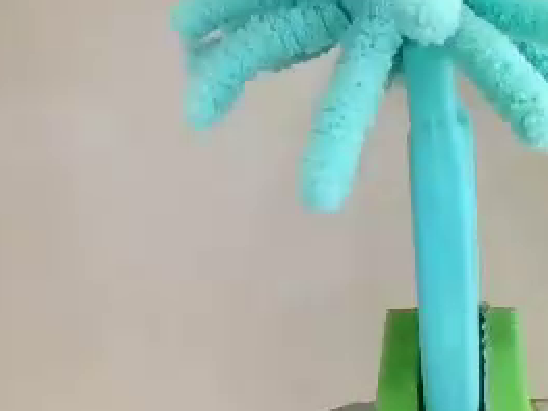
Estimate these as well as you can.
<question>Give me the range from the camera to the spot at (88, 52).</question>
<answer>39.8cm.</answer>
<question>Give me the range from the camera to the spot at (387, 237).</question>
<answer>49.6cm.</answer>
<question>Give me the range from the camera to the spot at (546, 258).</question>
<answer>56.6cm.</answer>
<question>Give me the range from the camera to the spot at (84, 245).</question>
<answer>40.9cm.</answer>
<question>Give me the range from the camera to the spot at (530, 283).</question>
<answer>56.1cm.</answer>
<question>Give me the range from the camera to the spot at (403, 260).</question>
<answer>50.5cm.</answer>
